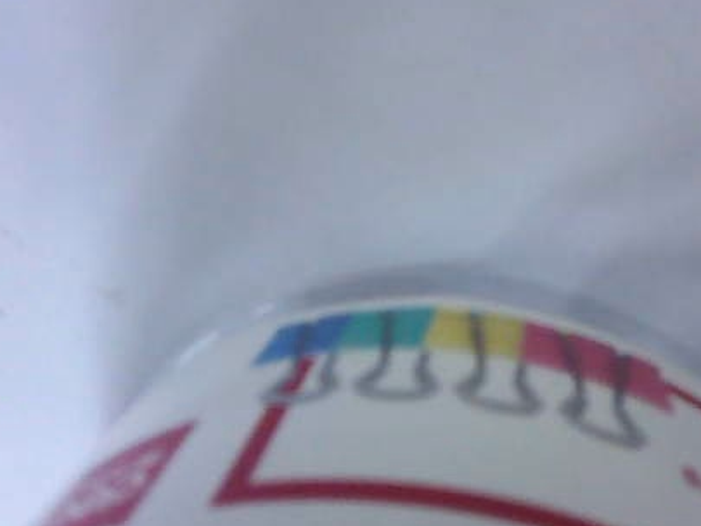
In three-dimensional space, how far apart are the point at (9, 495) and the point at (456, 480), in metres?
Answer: About 0.065 metres, straight-line.
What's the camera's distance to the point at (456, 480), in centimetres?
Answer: About 7.0 centimetres from the camera.
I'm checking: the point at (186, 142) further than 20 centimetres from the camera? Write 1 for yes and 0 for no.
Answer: 0
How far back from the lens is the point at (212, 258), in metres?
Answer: It's about 0.085 metres away.
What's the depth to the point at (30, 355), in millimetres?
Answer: The point at (30, 355) sits about 96 millimetres away.
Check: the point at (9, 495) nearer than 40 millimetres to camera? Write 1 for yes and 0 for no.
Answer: 0
